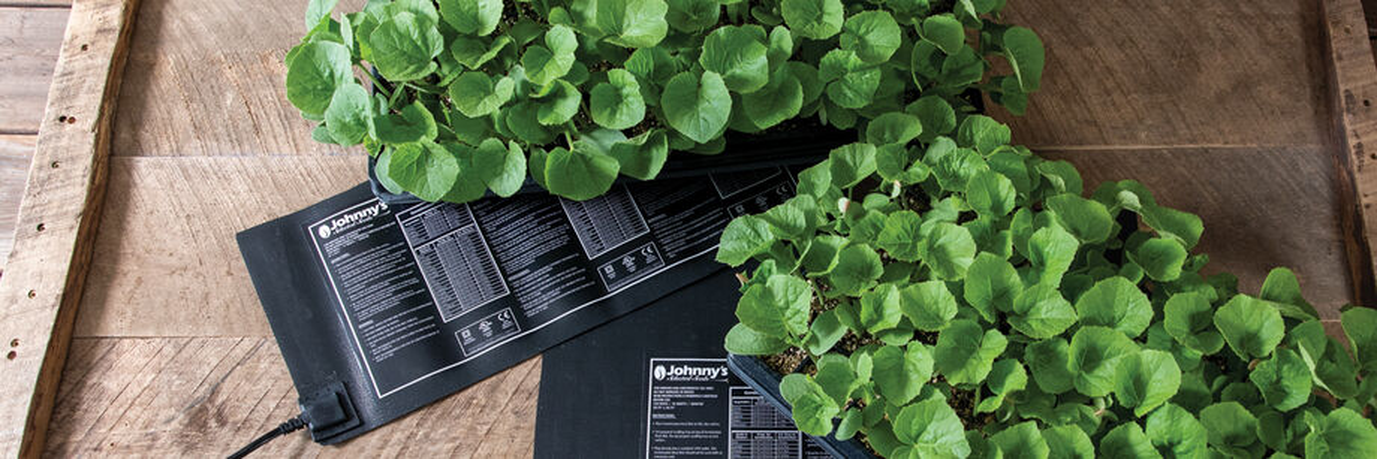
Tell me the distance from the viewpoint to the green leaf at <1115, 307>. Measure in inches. 34.3 inches
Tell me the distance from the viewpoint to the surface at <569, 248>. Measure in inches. 45.2 inches
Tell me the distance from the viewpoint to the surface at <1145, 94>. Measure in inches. 46.9 inches
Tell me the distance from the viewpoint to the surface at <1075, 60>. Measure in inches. 47.6 inches
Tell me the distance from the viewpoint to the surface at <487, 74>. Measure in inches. 39.4 inches
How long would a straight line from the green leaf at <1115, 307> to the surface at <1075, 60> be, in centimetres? 41.8 centimetres
